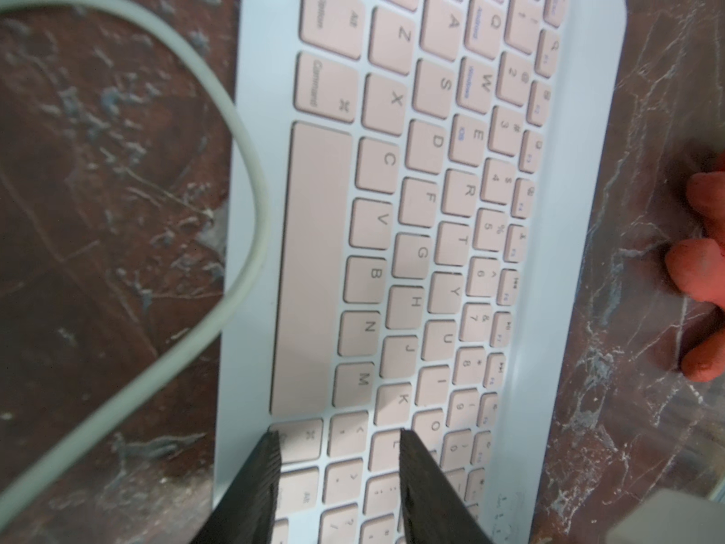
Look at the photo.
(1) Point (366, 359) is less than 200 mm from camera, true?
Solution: yep
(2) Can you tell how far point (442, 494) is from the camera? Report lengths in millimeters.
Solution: 70
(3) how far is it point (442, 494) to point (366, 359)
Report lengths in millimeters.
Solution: 42
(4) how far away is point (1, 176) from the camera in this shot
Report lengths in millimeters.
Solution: 61
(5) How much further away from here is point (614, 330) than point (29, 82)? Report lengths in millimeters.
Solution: 119
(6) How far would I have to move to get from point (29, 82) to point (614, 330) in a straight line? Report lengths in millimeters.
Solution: 252
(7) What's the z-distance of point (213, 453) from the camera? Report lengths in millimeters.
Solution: 91
